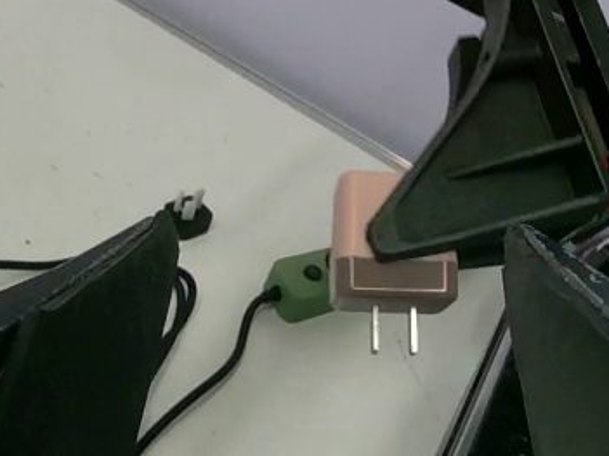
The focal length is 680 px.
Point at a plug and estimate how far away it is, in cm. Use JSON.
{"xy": [420, 285], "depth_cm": 22.5}
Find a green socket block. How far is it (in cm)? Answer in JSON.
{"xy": [301, 276], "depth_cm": 55.9}
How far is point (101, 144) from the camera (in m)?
0.644
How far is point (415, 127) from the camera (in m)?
0.859
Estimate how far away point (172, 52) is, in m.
0.823
